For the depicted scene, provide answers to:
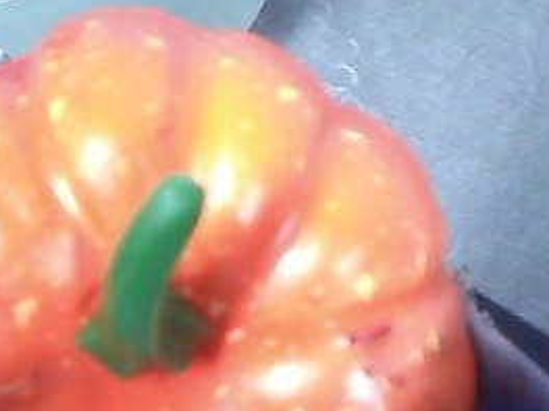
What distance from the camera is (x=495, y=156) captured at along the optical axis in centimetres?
42.7

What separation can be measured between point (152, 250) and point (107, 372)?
1.8 centimetres

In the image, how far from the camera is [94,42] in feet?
0.367

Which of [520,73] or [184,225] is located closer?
[184,225]

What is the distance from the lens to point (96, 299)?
0.334ft

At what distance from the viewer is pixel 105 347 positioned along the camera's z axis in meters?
0.100

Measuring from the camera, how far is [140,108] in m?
0.105

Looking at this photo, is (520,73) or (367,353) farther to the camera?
(520,73)

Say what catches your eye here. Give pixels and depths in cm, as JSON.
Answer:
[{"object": "pumpkin", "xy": [154, 337], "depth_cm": 10.0}]

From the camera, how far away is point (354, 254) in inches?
4.24

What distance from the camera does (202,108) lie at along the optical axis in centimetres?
10.9

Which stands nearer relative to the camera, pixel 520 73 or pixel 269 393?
pixel 269 393

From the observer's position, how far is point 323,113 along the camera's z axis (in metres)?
0.117

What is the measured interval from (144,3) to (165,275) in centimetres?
25.8

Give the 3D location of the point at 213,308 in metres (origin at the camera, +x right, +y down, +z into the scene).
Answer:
(-0.007, 0.011, 0.105)

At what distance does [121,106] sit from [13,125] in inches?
0.52

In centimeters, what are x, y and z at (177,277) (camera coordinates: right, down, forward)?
(-1.0, 0.8, 10.2)

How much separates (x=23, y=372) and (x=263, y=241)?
0.030 m
